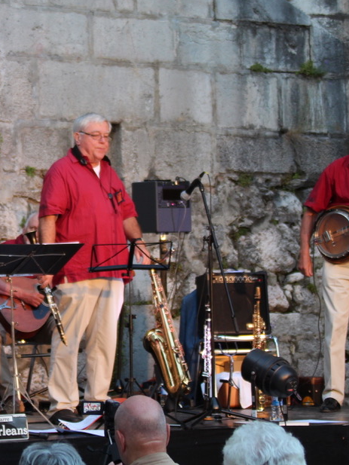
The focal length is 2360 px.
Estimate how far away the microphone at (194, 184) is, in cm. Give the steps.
Edges: (180, 197), (206, 173)
Real size parallel to the image plane ≈ 21.7 cm
Apparent size = √((206 - 180)² + (197 - 173)²) = 35 px
Depth = focal length × real size / apparent size = 2360 × 21.7 / 35 = 1463.2 cm
